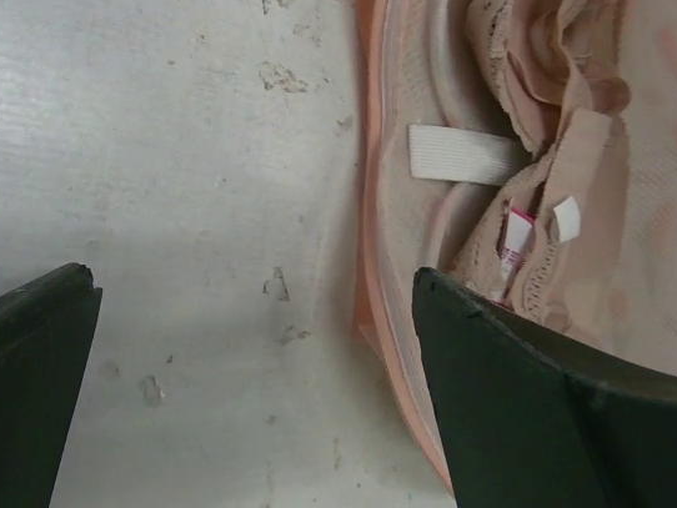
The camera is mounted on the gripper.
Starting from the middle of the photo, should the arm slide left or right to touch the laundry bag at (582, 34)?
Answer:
right
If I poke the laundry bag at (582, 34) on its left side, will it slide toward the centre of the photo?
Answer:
no
